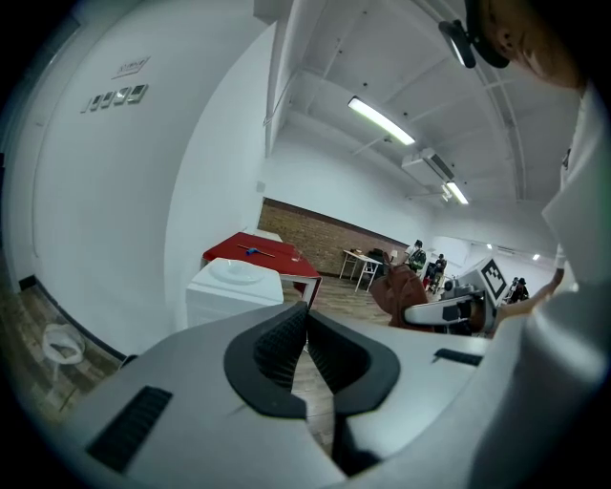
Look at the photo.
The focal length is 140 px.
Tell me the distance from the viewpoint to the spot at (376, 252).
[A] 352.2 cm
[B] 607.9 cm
A

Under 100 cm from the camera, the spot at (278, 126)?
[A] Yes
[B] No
B

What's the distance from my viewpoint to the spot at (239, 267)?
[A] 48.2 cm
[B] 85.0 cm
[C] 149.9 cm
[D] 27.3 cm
A

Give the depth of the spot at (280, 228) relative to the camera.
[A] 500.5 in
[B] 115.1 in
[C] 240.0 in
B

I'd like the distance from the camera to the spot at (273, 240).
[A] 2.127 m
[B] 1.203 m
A

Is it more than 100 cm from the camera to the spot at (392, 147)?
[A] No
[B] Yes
B

